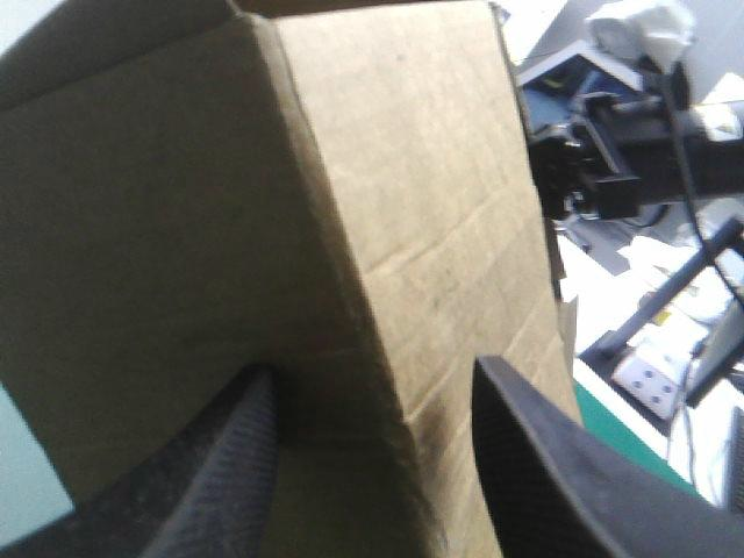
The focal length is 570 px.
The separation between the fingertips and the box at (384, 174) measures 5 centimeters.
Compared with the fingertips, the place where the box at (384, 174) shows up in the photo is higher.
